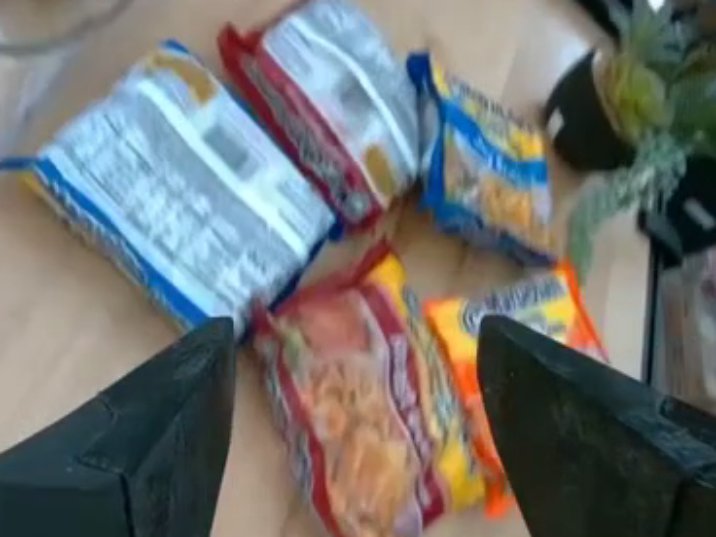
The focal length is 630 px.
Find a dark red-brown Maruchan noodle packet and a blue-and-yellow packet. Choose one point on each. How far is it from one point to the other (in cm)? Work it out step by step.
Dark red-brown Maruchan noodle packet: at (318, 72), depth ≈ 33.8 cm
Blue-and-yellow packet: at (485, 164), depth ≈ 37.1 cm
Offset in the image plane ≈ 10.9 cm
Depth offset = 37.1 − 33.8 = 3.3 cm
Straight-line distance = √(offset in the image plane² + depth offset²) = √(10.9² + 3.3²) = 11.4 cm
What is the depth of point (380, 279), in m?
0.310
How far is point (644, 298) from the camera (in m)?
0.497
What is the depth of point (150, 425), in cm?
6.7
